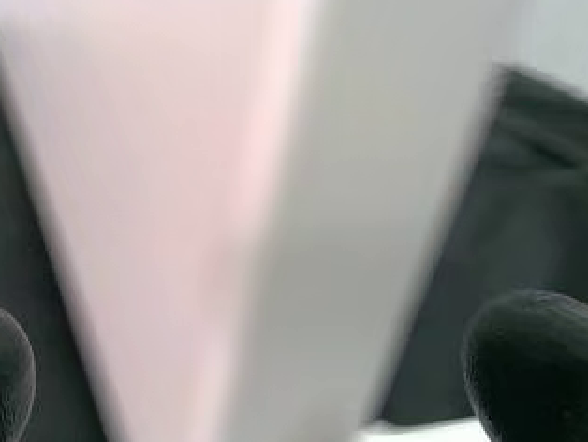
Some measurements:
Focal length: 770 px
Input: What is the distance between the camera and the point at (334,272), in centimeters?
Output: 14.0 centimeters
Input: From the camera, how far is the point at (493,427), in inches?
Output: 3.8 inches
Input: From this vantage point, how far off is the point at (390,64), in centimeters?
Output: 12.1 centimeters
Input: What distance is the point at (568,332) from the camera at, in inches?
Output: 3.4 inches
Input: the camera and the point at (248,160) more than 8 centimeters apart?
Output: Yep
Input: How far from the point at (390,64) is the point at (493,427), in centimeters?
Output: 5.6 centimeters
